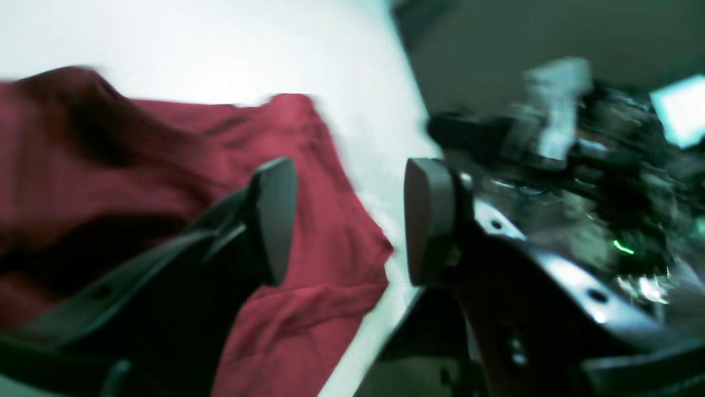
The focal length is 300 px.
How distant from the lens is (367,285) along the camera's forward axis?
0.298 metres

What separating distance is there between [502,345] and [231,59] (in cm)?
27.4

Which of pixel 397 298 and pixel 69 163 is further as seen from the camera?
pixel 397 298

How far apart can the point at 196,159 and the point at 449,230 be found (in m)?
0.163

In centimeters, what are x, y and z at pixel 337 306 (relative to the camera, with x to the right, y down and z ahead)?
(-1.8, 9.1, 25.8)

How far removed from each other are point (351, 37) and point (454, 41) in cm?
35.4

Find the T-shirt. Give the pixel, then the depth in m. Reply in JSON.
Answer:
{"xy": [309, 182], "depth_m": 0.283}

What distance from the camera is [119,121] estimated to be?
0.156 metres

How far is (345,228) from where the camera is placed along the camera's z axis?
0.305m

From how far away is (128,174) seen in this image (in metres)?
0.158

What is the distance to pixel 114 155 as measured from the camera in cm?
15.5

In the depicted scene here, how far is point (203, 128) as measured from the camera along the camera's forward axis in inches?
8.02

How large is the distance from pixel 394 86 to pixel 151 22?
1.365 ft

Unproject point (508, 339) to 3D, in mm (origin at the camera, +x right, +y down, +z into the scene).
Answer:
(35, 32, 70)

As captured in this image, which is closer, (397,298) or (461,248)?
(461,248)

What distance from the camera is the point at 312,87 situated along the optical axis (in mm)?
333

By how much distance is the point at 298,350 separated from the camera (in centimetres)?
21.2

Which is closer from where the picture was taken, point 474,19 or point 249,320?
point 249,320
